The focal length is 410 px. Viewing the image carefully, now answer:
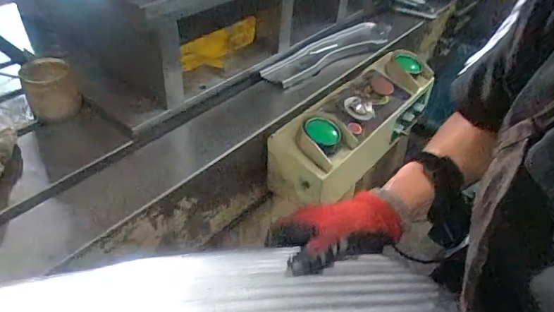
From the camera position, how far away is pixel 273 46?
1.065 m

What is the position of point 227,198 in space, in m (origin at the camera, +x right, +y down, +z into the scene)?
(-0.097, 0.083, 0.807)

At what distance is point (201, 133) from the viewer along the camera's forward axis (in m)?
0.789

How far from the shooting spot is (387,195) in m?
0.431

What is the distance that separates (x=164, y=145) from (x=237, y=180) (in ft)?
0.497

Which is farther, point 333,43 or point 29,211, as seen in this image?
point 333,43

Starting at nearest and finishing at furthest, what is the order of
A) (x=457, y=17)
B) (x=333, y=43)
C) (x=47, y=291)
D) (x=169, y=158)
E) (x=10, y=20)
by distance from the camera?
(x=47, y=291) < (x=169, y=158) < (x=333, y=43) < (x=10, y=20) < (x=457, y=17)

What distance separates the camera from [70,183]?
63.7 centimetres

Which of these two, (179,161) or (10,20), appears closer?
(179,161)

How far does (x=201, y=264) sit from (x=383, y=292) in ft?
0.604

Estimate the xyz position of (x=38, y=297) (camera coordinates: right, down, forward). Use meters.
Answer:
(-0.219, 0.130, 0.381)

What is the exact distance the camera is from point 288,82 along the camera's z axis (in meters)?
0.901

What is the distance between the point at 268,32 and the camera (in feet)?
3.306

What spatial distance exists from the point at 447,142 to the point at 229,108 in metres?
0.484

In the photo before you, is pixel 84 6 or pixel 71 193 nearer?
pixel 71 193

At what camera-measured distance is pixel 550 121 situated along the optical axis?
0.890ft

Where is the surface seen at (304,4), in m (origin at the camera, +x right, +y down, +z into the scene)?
(0.064, -0.358, 0.982)

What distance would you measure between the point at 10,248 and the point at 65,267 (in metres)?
0.073

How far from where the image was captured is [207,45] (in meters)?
0.867

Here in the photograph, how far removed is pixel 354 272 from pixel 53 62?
2.100 feet

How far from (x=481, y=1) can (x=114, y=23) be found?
1107 millimetres

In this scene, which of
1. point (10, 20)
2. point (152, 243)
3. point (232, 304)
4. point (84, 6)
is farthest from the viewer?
point (10, 20)

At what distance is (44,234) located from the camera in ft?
1.877
